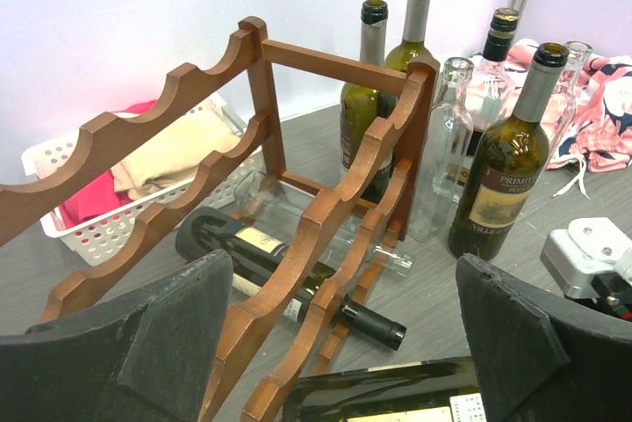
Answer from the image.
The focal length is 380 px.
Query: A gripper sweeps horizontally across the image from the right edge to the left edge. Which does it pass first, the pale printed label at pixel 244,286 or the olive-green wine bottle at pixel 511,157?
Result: the olive-green wine bottle
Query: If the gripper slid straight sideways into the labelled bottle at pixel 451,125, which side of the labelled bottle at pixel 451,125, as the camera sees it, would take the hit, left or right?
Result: left
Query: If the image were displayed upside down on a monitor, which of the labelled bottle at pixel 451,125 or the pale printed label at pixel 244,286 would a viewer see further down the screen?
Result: the labelled bottle
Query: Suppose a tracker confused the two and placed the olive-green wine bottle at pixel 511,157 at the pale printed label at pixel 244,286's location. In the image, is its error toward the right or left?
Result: left
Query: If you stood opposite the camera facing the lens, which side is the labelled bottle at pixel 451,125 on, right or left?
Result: left
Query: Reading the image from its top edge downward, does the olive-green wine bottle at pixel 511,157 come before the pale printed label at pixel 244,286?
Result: yes
